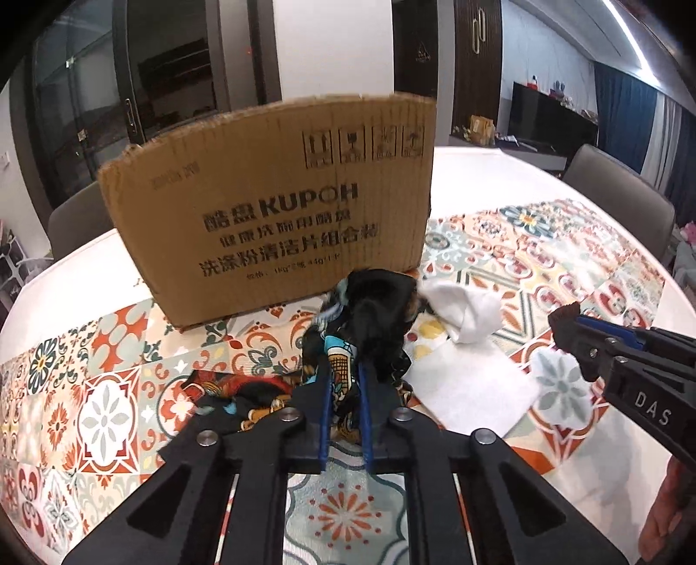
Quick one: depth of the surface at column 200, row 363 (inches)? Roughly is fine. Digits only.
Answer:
7
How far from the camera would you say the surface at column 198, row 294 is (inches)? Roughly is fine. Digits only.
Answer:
7
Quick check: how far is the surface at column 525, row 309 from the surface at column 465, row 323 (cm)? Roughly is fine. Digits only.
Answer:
9
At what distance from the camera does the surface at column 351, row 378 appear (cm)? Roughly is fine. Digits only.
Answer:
11
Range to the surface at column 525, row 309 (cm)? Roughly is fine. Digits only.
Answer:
21
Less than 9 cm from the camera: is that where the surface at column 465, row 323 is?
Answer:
Nope
